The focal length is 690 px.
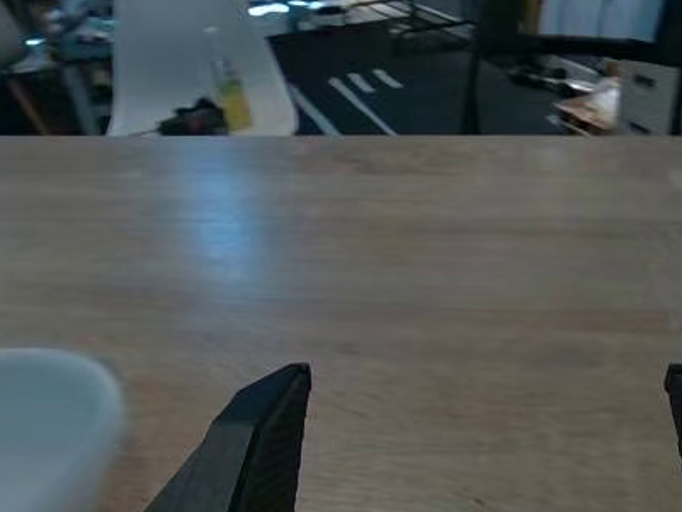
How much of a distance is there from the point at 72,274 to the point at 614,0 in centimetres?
91.8

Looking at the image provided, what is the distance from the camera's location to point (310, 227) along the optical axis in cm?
46.2

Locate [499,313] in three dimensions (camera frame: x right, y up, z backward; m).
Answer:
(0.080, -0.029, -0.343)

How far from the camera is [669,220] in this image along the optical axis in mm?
413

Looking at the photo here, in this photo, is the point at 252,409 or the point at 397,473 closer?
the point at 252,409

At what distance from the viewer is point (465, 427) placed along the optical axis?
0.272m

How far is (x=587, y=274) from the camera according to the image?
0.366 m

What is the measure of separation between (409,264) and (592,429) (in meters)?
0.165

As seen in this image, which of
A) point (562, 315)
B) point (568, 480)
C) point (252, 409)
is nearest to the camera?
point (252, 409)

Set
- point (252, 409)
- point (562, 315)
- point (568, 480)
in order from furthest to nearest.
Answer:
point (562, 315)
point (568, 480)
point (252, 409)

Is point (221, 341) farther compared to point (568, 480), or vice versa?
point (221, 341)

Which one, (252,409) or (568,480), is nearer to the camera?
(252,409)

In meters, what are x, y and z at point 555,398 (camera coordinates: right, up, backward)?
(0.090, -0.060, -0.281)

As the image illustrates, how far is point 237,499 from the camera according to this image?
0.073 metres

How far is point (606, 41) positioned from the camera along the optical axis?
1.043 metres

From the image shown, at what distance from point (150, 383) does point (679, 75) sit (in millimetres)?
935

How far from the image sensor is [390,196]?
489mm

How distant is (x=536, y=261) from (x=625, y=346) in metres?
0.090

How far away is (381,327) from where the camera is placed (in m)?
0.344

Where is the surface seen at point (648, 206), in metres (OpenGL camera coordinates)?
(0.200, 0.033, -0.433)

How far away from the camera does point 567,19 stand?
106.0cm

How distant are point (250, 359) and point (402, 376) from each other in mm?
74

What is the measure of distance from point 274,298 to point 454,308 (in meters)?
0.099
